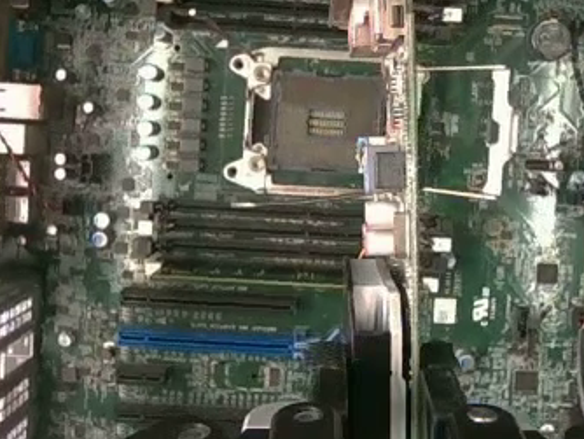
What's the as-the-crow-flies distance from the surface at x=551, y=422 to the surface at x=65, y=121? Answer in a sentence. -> Measured point to point, the surface at x=551, y=422 and the surface at x=65, y=121 are 30.1 cm apart.
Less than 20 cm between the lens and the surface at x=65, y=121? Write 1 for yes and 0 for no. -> 0
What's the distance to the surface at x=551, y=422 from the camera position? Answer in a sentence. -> The distance from the camera to the surface at x=551, y=422 is 36.7 cm.
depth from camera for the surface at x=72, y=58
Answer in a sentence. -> Along the camera's viewing axis, the surface at x=72, y=58 is 35.8 cm out.
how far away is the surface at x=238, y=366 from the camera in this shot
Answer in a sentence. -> The camera is separated from the surface at x=238, y=366 by 37.2 cm.
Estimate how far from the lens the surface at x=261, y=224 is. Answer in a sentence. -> Relative to the camera, the surface at x=261, y=224 sits at a depth of 36.0 cm.
